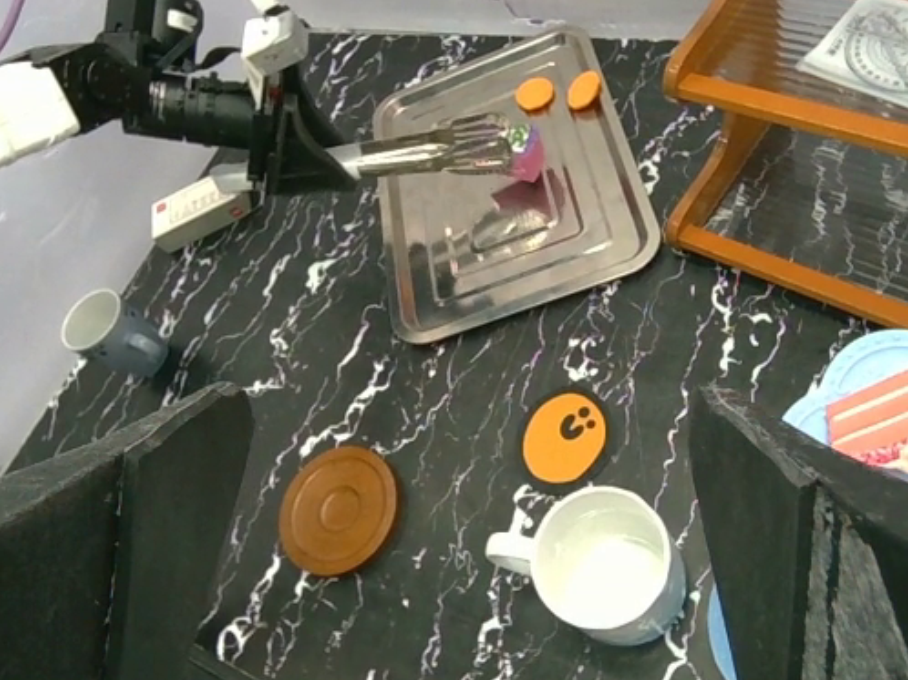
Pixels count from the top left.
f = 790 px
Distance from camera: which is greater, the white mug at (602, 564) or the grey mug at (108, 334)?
The grey mug
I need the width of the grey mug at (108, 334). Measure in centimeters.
~6.1 cm
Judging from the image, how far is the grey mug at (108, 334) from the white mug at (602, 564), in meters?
~0.520 m
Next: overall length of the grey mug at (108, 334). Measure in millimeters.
~103 mm
